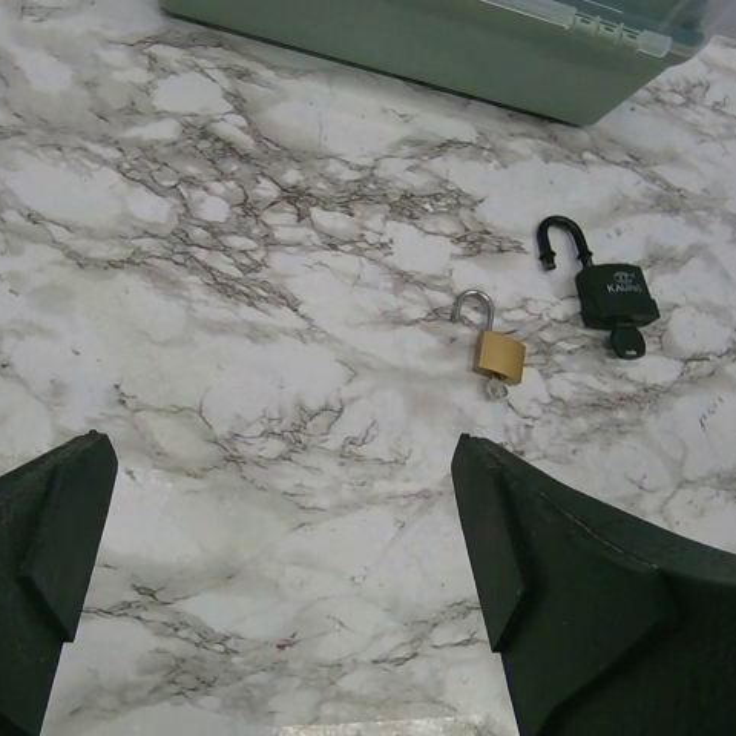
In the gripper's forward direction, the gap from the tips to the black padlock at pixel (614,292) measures 0.271 m.
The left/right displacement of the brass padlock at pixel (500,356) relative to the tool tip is 0.147 m right.
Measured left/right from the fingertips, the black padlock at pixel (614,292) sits 0.247 m right.
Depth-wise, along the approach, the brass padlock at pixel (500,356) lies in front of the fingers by 0.213 m.
